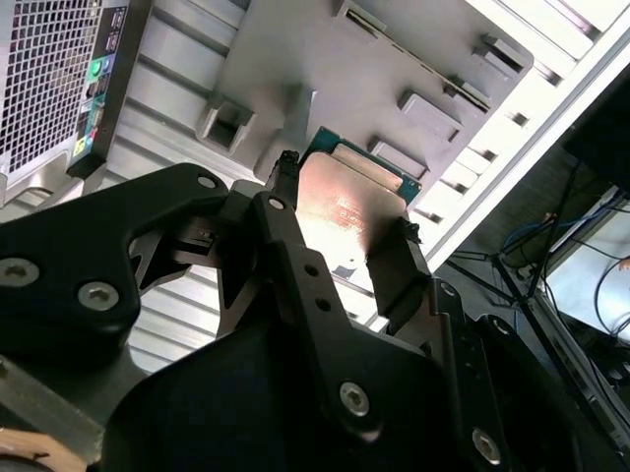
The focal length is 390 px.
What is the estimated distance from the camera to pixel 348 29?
0.999 feet

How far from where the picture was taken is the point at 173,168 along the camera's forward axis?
10.2 cm

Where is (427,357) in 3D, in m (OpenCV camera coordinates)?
(0.027, 0.029, 0.091)

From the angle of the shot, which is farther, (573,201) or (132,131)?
(573,201)

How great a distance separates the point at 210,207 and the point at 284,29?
25.7cm

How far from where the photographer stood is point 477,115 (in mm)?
336

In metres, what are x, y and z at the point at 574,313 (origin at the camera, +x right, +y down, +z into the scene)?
(0.961, 0.292, 1.423)

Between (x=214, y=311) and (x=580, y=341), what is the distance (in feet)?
5.504

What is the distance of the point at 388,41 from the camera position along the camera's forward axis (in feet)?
1.008

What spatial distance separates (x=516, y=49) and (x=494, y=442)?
316 millimetres

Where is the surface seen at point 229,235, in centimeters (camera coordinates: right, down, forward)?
(-2.2, 0.0, 10.5)

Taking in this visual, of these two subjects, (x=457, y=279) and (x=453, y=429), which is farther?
(x=457, y=279)

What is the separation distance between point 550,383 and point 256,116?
0.306 m

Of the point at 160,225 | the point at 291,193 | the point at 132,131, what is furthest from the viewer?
the point at 132,131

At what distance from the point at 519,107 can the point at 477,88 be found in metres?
0.047

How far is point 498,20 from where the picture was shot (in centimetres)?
30.1

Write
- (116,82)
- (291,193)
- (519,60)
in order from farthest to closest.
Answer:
1. (116,82)
2. (519,60)
3. (291,193)

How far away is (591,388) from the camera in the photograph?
1027 mm

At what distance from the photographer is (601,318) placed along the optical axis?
1434 millimetres

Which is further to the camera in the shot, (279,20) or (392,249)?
(279,20)

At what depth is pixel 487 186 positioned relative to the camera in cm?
38.4

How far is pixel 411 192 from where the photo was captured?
14.6 cm

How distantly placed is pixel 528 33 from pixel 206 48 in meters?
0.260
